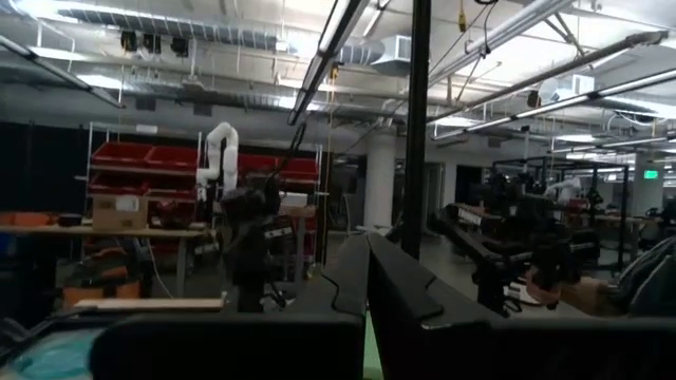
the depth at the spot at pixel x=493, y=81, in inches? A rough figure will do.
178 in

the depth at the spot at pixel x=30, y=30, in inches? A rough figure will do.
146 in

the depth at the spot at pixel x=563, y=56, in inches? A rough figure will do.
153 in

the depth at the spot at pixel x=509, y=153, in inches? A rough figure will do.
199 in

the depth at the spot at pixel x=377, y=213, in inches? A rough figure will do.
182 in

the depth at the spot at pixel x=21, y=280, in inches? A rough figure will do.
96 in

